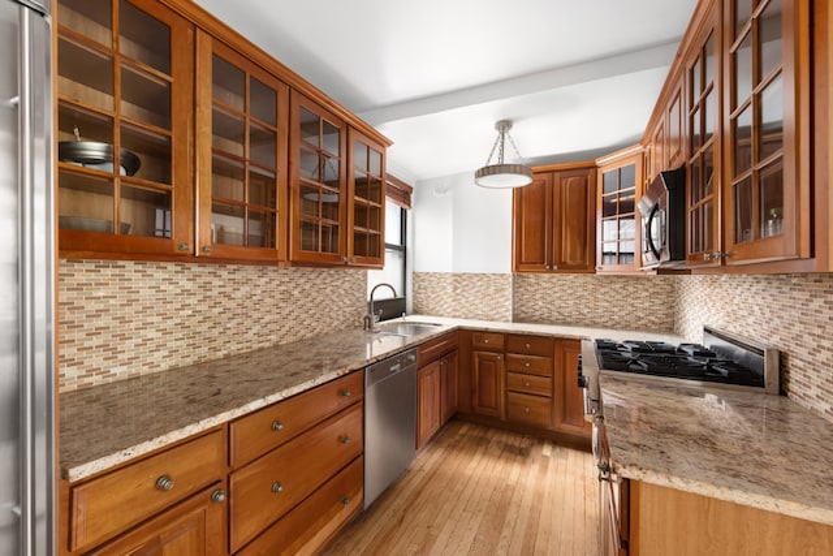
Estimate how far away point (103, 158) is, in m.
1.16
